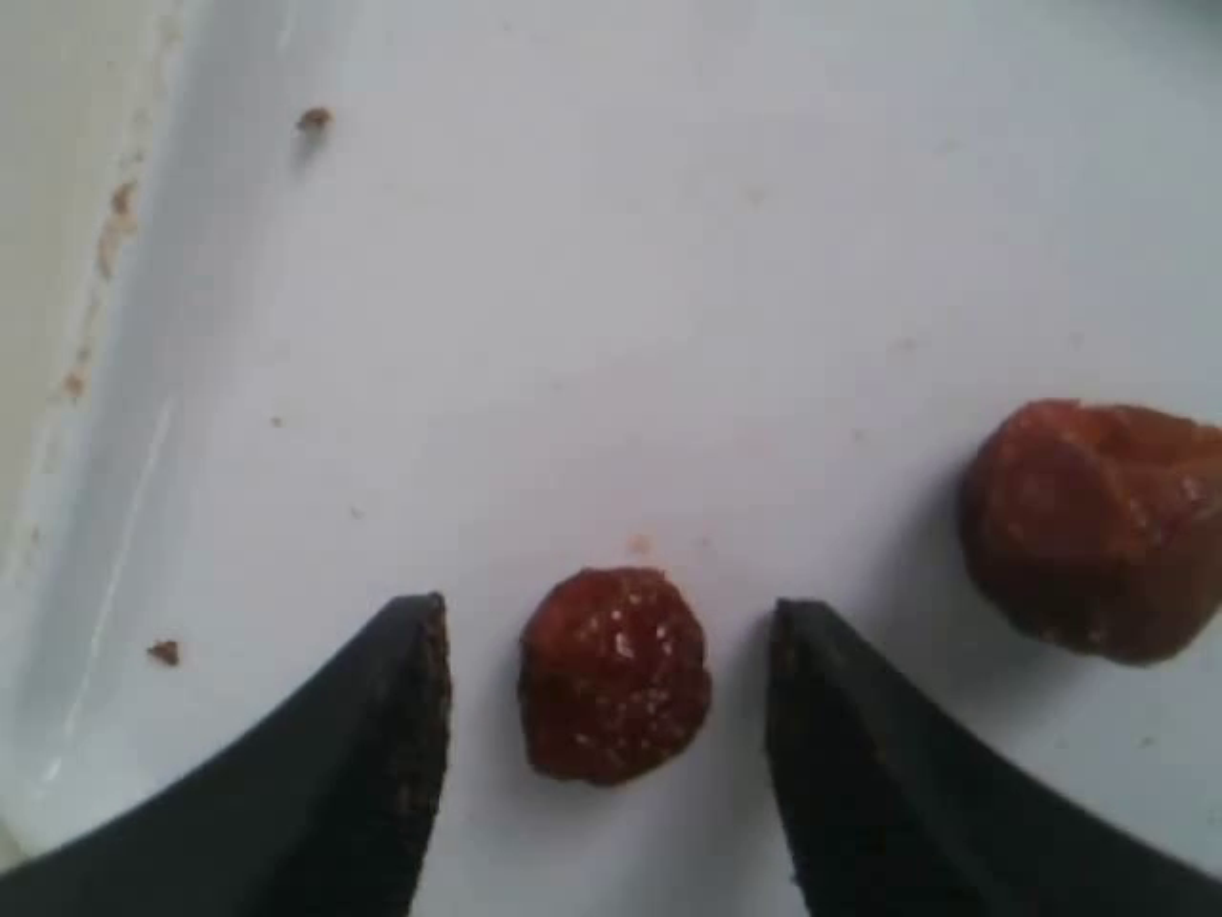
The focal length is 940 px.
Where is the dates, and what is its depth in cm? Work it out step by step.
Position in the image: (615, 673)
Opposite edges: (609, 567), (619, 784)
Size in pixels = √((619 - 609)² + (784 - 567)²) = 217 px
True size ≈ 2.6 cm
Distance = focal length · true size / size in pixels = 940 · 2.6 / 217 = 11.3 cm
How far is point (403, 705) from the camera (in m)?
0.097
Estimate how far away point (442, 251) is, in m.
0.119
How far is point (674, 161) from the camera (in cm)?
11.1
